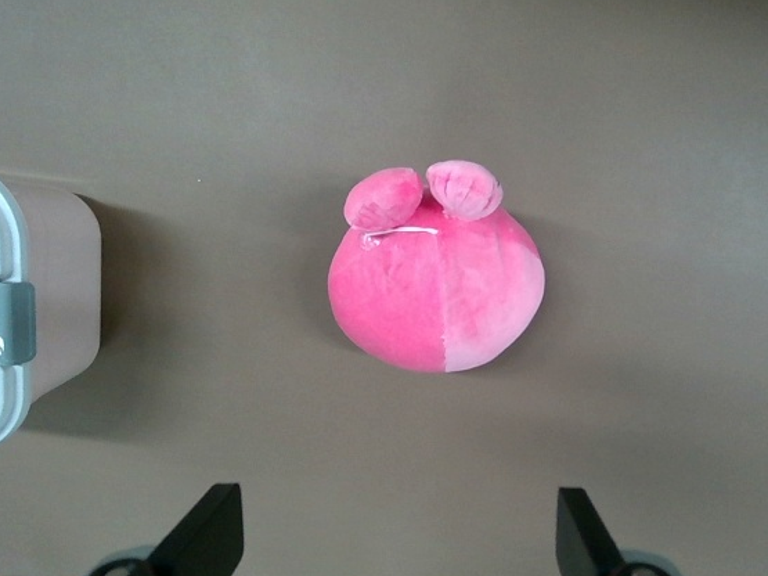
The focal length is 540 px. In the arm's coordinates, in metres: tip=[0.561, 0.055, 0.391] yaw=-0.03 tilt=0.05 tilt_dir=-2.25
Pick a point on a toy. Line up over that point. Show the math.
Toy: pixel (437, 283)
Spot straight below the gripper: (434, 328)
Gap right in the image ≈ 0.003 m
Gap up in the image ≈ 0.036 m
Image right, in the arm's axes = (cos(yaw), sin(yaw)) = (cos(-0.03), sin(-0.03)) = (1.000, -0.030)
Image up, in the arm's axes = (-sin(yaw), cos(yaw)) = (0.030, 1.000)
Move = gap right × image right + gap up × image up = 0.003 × (1.000, -0.030) + 0.036 × (0.030, 1.000) = (0.004, 0.036) m
Goal = tip + move = (0.561, 0.055) + (0.004, 0.036) = (0.565, 0.091) m
Distance to move = √(0.004² + 0.036²) = 0.036 m
Lined up before the move (within 0.02 m)? 0.036 ≥ 0.02, so no
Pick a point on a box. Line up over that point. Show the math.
Box: pixel (51, 303)
Spot straight below the gripper: (434, 328)
Gap right in the image ≈ -0.334 m
Gap up in the image ≈ 0.017 m
Image right, in the arm's axes = (cos(yaw), sin(yaw)) = (cos(-0.03), sin(-0.03)) = (1.000, -0.030)
Image up, in the arm's axes = (-sin(yaw), cos(yaw)) = (0.030, 1.000)
Move = gap right × image right + gap up × image up = -0.334 × (1.000, -0.030) + 0.017 × (0.030, 1.000) = (-0.333, 0.027) m
Goal = tip + move = (0.561, 0.055) + (-0.333, 0.027) = (0.228, 0.082) m
Distance to move = √((-0.333)² + 0.027²) = 0.334 m
Lined up before the move (within 0.02 m)? 0.334 ≥ 0.02, so no
